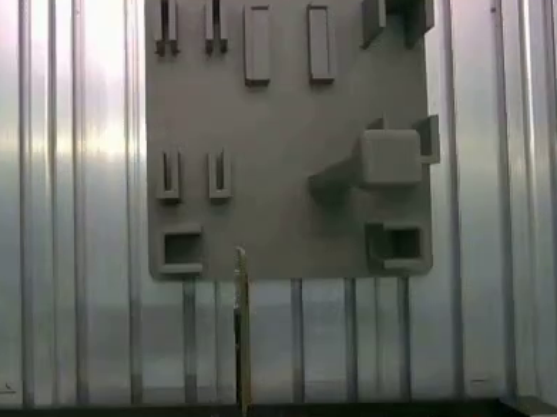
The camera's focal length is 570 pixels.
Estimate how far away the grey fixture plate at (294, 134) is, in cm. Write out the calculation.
Real span ≈ 20.2 cm
Opposite edges: (146, 134), (437, 127)
Span in the image = √((437 − 146)² + (134 − 127)²) = 291 px
Depth = focal length × real span ÷ span in the image = 570 × 20.2 ÷ 291 = 39.6 cm
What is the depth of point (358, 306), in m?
0.417
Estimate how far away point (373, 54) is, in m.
0.417
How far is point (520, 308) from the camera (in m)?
0.419
